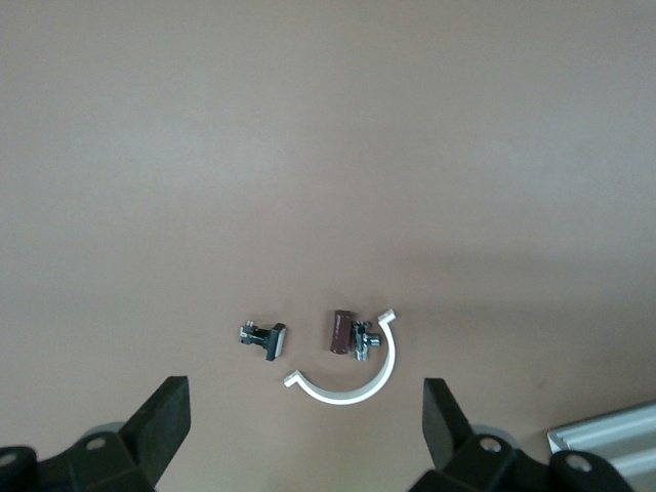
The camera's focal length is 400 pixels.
<question>Give me the depth of the white curved clip at [369, 388]. I need it in millimeters. Leave out the unit.</question>
<answer>609</answer>
<question>Give me the depth of pixel [448, 404]. I need it in millimeters. Leave out the unit.</question>
<answer>128</answer>
<question>Give me the depth of pixel [498, 419]. I need it in millimeters. Leave out the unit.</question>
<answer>634</answer>
<question>Give me the depth of pixel [412, 191]. I need it in millimeters. Leave out the unit.</question>
<answer>586</answer>
<question>Give me the depth of pixel [542, 469]. I need it in millimeters. Leave out the unit.</question>
<answer>102</answer>
<question>Give me the depth of pixel [511, 309]. I need it in millimeters. Leave out the unit.</question>
<answer>610</answer>
<question>How far from the camera would you say pixel [412, 24] is (millimeters)? Leave out the unit.</question>
<answer>554</answer>
<question>Distance between pixel [498, 419] and pixel [412, 24] please
I need it in millimeters. Leave out the unit.</question>
<answer>616</answer>
